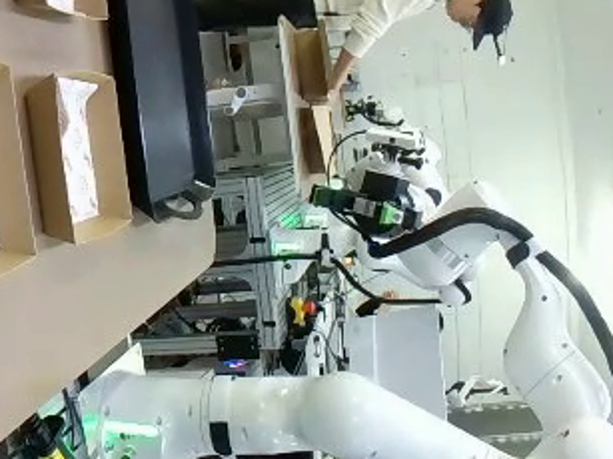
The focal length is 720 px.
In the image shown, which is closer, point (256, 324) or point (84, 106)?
point (84, 106)

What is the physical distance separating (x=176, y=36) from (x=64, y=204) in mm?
476

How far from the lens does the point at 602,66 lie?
409.5 centimetres

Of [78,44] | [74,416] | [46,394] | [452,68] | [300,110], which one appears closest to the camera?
[46,394]

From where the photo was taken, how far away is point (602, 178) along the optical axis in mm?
4288

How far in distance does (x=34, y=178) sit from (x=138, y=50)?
0.996 ft

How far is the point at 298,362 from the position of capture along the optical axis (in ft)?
9.142

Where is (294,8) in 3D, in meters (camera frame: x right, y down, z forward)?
(-0.031, -0.807, 2.564)

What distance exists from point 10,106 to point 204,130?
54.2 cm

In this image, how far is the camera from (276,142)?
3306mm

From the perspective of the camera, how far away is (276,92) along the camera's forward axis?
272.4 cm

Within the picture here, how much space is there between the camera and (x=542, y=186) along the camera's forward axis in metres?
4.611

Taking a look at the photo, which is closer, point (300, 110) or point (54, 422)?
point (54, 422)

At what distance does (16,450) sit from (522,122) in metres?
4.339

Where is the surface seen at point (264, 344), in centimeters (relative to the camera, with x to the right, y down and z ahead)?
(-14.7, 40.9, 255.3)

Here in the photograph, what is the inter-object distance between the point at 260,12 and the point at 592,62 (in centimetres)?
253.9

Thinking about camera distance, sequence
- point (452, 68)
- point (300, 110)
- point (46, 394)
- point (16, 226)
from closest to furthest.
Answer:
point (16, 226), point (46, 394), point (300, 110), point (452, 68)

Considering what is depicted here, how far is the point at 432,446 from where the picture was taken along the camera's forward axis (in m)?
0.868

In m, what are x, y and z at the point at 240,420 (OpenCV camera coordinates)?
(-0.086, 0.257, 0.947)

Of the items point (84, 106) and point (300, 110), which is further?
point (300, 110)

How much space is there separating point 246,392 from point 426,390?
6.160ft

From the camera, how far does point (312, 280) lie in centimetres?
287.8

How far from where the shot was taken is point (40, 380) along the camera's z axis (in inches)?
21.31
